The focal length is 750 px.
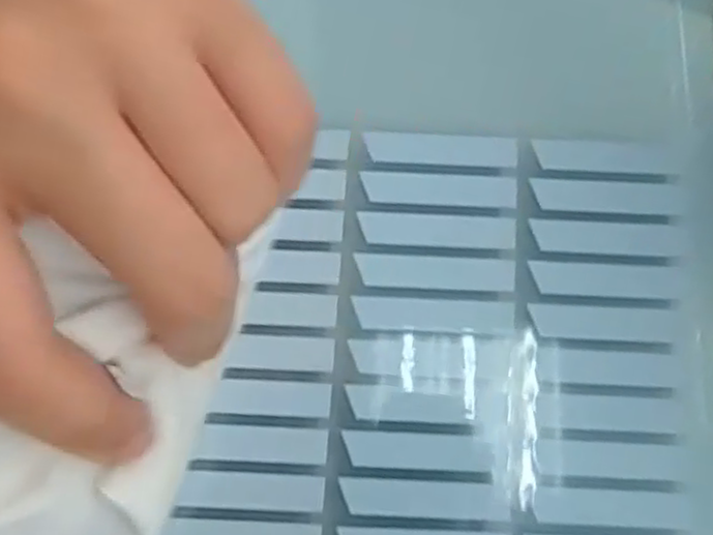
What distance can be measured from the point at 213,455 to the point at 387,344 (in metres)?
0.05

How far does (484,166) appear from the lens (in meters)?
0.21

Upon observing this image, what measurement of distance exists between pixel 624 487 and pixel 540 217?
73 mm

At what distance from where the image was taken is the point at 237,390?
0.20 meters

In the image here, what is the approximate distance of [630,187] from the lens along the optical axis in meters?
0.20

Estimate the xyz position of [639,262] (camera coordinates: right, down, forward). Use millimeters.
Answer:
(76, -1, 198)

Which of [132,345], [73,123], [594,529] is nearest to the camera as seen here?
[73,123]

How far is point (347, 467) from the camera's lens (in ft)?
0.63

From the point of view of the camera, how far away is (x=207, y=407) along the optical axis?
19.7 cm

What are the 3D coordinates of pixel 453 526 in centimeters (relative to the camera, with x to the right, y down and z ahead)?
(2.4, 6.5, 18.7)

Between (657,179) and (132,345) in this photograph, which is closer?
(132,345)

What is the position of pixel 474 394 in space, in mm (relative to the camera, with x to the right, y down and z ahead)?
(31, 33, 194)

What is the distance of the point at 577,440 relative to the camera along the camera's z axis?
0.19 m

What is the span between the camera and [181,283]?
5.37 inches

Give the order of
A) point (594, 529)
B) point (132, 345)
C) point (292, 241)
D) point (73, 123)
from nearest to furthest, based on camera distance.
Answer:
point (73, 123) < point (132, 345) < point (594, 529) < point (292, 241)

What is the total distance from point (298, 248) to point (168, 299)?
2.75 inches

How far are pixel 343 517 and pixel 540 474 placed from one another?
5.1 cm

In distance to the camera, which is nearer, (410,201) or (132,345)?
(132,345)

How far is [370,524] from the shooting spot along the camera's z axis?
0.19 meters

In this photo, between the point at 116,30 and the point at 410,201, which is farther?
the point at 410,201

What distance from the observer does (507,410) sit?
193 millimetres

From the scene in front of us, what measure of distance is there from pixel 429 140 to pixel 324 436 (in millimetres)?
85
